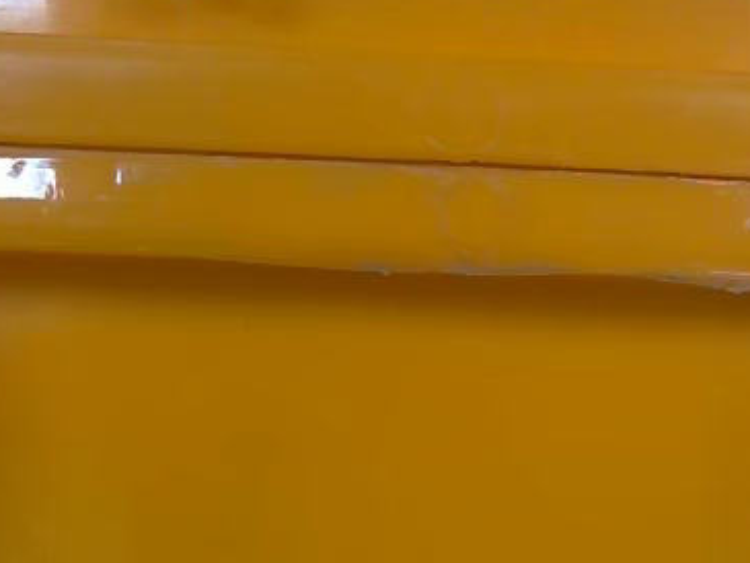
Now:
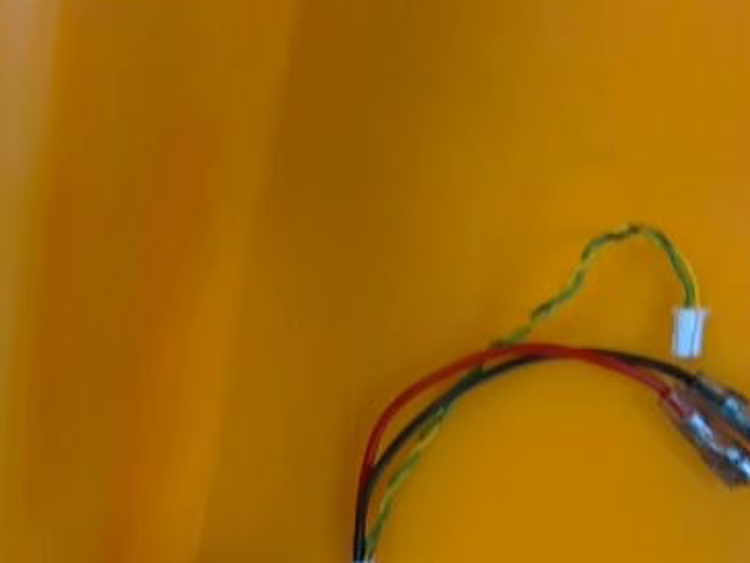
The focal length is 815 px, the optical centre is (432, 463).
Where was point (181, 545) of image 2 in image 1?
out of view
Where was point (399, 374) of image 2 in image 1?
out of view
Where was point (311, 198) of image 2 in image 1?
out of view
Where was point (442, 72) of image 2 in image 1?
out of view
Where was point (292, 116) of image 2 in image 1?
out of view
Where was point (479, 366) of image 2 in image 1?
out of view
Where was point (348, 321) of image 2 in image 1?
out of view
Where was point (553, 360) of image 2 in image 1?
out of view
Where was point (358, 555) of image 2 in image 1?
out of view
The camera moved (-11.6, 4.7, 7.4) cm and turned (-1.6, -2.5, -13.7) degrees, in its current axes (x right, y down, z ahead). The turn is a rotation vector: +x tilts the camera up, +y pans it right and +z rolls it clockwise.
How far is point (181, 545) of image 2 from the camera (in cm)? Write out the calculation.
Same point in image 1: out of view, so can't triangulate
Estimated depth ~ 15.8 cm
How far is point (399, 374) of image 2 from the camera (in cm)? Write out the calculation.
Same point in image 1: out of view, so can't triangulate
Estimated depth ~ 14.7 cm
